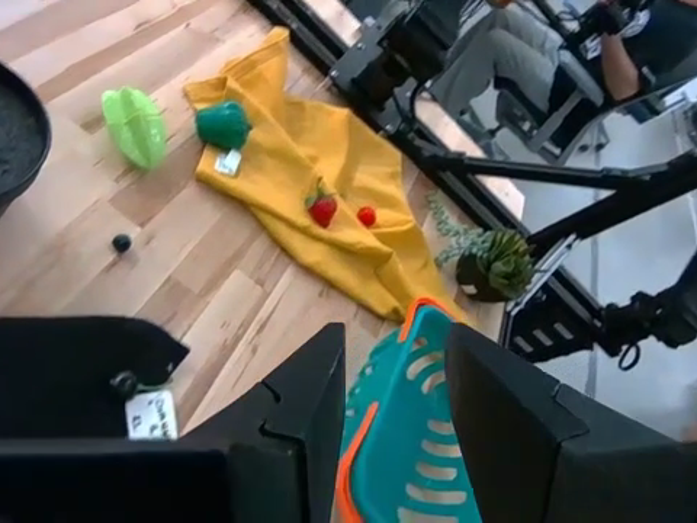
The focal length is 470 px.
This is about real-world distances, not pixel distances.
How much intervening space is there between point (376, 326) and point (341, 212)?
14.1 cm

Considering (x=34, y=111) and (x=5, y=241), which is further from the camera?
(x=5, y=241)

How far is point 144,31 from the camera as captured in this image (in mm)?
525

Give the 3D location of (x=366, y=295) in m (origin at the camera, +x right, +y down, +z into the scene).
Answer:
(0.022, 0.040, 0.552)

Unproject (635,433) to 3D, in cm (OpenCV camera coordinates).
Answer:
(3.7, 2.2, 5.9)

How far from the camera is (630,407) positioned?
101.34 inches

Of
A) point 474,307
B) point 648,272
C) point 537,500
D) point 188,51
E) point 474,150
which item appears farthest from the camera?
point 648,272

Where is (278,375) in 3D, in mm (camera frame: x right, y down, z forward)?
(-11, 19, 77)

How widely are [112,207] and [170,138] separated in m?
0.105

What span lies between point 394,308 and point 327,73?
1.193ft

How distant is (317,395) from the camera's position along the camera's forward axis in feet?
0.228

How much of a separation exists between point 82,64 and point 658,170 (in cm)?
69.2

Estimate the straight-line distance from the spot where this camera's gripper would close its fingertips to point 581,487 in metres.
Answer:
0.058

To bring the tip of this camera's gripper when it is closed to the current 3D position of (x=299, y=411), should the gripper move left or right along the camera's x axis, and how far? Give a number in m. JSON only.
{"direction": "left", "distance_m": 0.020}

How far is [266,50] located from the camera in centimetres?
55.4

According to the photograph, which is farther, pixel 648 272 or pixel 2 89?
pixel 648 272

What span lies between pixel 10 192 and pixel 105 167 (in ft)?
0.498

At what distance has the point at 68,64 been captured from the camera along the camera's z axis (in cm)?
45.4

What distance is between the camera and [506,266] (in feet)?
1.986

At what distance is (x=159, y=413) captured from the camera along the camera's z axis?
377mm

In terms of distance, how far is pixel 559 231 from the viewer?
2.360ft

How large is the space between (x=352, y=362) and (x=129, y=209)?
0.269 m

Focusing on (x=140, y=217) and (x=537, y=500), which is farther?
(x=140, y=217)

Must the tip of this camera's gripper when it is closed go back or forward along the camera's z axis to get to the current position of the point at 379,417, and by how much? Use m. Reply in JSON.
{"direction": "forward", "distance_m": 0.273}

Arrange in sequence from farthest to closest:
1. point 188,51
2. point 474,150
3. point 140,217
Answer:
point 474,150 → point 188,51 → point 140,217

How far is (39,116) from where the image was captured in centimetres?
32.1

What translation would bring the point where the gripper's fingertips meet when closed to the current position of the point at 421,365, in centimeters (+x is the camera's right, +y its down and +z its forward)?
(7.2, 10.0, 43.3)
